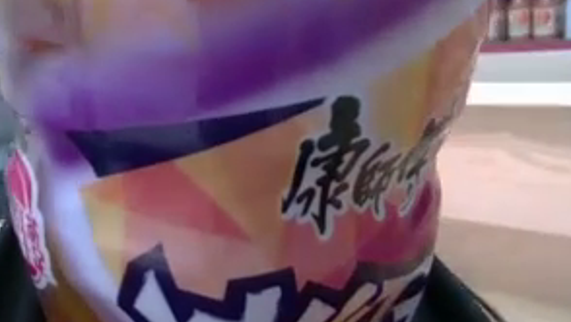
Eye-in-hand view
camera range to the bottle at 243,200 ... 6.4 cm
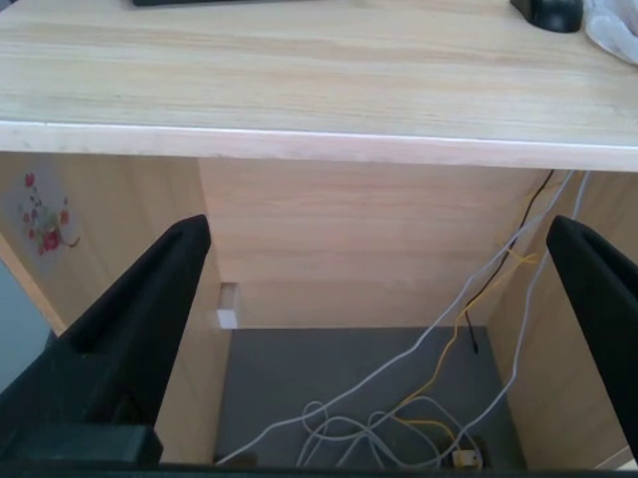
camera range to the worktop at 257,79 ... 28.7 cm
